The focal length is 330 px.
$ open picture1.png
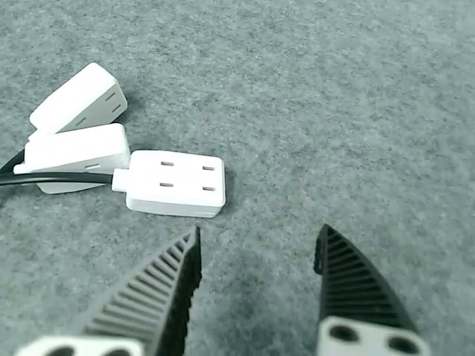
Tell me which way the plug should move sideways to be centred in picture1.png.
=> right
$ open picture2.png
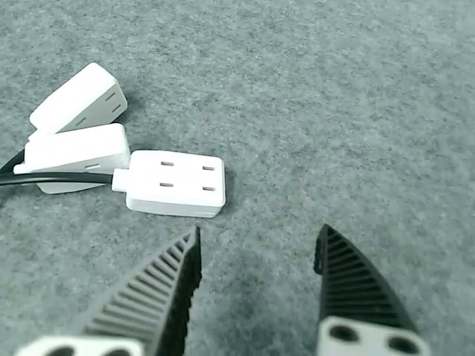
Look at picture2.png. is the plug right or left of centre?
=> left
